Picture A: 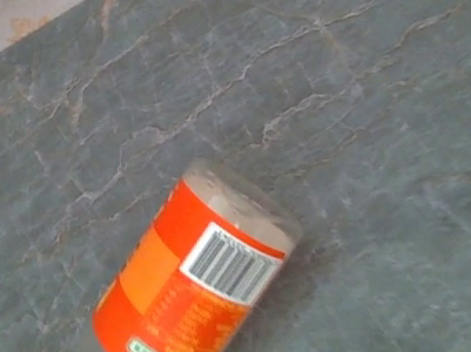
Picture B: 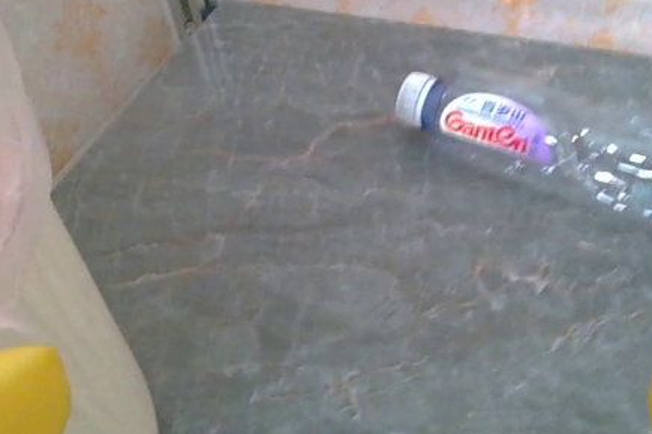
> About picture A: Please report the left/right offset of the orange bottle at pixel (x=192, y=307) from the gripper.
Approximately 0.007 m to the left.
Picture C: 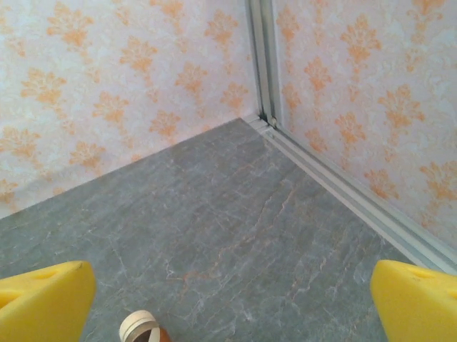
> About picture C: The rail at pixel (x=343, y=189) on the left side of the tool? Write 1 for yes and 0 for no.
0
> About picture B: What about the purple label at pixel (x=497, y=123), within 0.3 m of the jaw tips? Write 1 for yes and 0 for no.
1
